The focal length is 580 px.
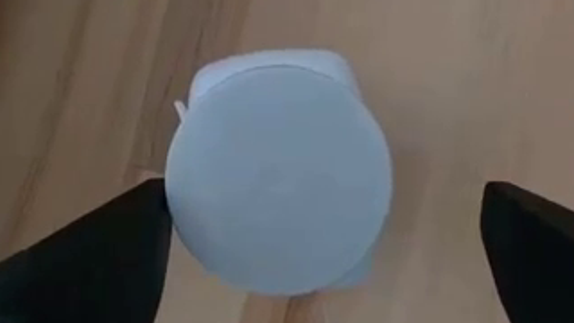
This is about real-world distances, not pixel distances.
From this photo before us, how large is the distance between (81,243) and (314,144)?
0.040m

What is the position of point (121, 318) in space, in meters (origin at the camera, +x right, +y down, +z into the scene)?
(-0.023, 0.021, 0.082)

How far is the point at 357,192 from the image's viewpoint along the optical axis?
99mm

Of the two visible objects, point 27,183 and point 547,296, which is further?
point 27,183

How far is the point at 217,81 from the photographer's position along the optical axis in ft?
0.325

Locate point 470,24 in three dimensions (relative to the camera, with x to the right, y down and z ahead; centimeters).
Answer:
(5.7, -4.3, 17.8)

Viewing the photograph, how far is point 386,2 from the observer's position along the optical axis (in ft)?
0.584

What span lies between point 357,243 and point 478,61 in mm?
102

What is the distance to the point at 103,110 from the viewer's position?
0.183 meters

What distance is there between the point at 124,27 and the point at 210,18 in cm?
2.8

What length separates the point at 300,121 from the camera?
0.097 metres

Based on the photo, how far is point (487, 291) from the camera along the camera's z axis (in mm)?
184

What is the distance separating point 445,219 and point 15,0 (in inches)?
6.02

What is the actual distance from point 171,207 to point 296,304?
97 mm

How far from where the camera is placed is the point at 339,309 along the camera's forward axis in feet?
0.610

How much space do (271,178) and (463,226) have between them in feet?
0.340

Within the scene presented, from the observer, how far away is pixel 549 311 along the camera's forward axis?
0.088m

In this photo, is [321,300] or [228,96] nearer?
[228,96]

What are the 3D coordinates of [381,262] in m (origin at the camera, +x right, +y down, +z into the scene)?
(0.029, 0.031, 0.184)

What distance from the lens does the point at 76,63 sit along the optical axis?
0.598 ft

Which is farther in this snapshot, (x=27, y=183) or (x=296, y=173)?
(x=27, y=183)
